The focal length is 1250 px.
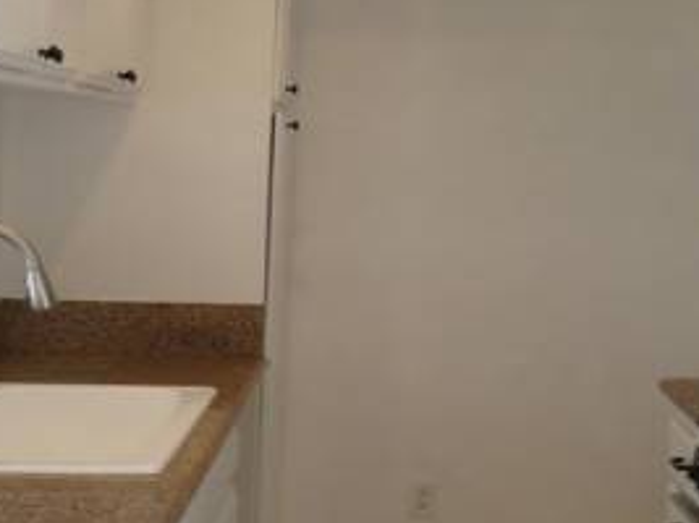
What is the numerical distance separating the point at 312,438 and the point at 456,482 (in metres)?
0.50

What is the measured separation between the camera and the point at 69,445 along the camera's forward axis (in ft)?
9.27

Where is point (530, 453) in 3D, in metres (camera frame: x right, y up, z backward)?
(0.61, -0.64, -4.19)

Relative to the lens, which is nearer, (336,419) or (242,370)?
(242,370)

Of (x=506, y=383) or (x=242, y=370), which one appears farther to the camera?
(x=506, y=383)

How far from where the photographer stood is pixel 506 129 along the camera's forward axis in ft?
13.5

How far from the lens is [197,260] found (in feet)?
12.0

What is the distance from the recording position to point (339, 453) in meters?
4.24

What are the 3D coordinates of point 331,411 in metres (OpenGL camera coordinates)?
(-0.05, -0.50, -4.23)

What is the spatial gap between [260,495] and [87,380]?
1.00 metres

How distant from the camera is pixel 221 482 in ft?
9.31

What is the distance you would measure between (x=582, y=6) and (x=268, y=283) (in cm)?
140

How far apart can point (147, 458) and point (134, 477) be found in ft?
0.37

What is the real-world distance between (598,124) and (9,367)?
1.98m

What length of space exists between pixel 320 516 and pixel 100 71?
5.91 feet

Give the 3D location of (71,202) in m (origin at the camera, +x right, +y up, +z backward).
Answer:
(-0.77, 0.17, -3.65)

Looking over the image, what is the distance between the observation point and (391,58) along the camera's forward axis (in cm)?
412

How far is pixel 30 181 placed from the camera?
3.64 m

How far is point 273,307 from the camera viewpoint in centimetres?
385

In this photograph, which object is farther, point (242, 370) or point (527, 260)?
point (527, 260)

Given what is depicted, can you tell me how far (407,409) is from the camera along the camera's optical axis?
4.22 meters
